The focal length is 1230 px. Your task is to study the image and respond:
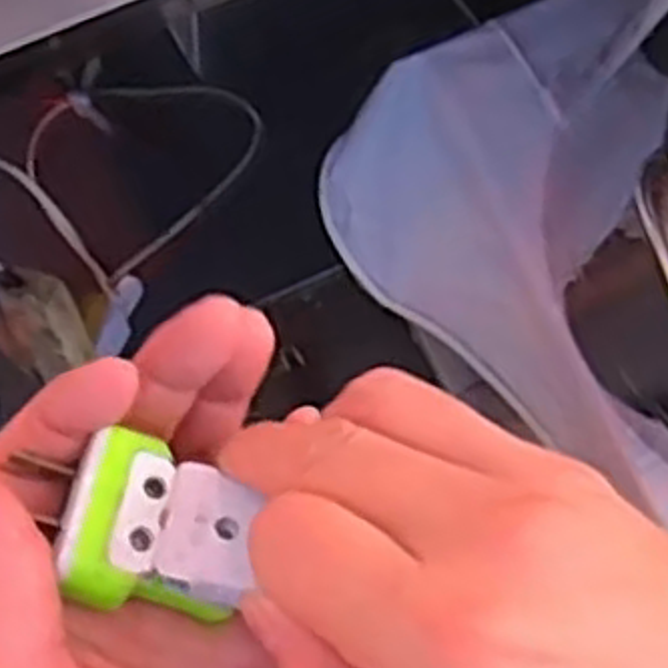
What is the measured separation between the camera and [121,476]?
0.287m

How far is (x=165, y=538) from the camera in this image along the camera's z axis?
0.930 ft

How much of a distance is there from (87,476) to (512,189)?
0.466 m

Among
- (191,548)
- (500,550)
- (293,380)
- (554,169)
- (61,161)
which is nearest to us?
(500,550)

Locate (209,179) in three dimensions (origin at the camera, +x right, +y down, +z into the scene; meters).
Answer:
(-0.130, -0.161, 1.272)

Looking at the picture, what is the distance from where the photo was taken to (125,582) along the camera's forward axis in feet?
0.911

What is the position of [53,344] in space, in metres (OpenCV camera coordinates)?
(-0.244, 0.009, 1.061)

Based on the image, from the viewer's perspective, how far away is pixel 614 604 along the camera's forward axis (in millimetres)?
230

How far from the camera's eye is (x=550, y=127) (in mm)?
708

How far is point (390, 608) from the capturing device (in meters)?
0.228

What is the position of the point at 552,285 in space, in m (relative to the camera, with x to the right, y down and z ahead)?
(0.121, -0.028, 0.701)

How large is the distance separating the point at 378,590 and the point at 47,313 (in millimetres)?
853

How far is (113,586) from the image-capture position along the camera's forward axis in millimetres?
277

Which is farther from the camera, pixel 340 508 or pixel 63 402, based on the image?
pixel 63 402

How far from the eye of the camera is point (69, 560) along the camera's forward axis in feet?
0.898

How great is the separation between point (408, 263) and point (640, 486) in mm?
200

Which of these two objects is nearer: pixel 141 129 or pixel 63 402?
pixel 63 402

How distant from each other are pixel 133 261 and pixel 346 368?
0.346 meters

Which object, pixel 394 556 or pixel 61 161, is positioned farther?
pixel 61 161

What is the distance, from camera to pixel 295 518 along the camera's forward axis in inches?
9.68

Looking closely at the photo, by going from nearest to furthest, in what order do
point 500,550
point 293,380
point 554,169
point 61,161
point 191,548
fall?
1. point 500,550
2. point 191,548
3. point 554,169
4. point 61,161
5. point 293,380

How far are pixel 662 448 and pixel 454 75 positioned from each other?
9.36 inches

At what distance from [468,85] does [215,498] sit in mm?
473
